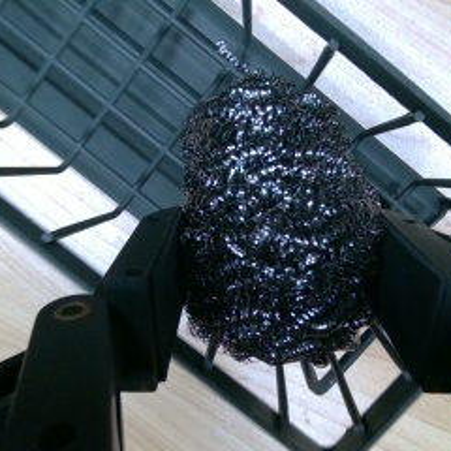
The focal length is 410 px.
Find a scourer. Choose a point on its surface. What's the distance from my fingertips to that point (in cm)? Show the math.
Where the fingertips would meet: at (275, 249), depth ≈ 11.2 cm
Scourer: at (284, 230), depth ≈ 7.2 cm
Ahead = object depth - fingertip depth = 7.2 - 11.2 = -4.0 cm
Right of the fingertips ≈ -0.2 cm
Down from the fingertips ≈ -0.6 cm
Total distance = sqrt(ahead^2 + right^2 + down^2) = sqrt((-4.0)^2 + (-0.2)^2 + (-0.6)^2) = 4.0 cm
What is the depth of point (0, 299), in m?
0.215
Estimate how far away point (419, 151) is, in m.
0.198
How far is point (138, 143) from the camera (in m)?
0.184
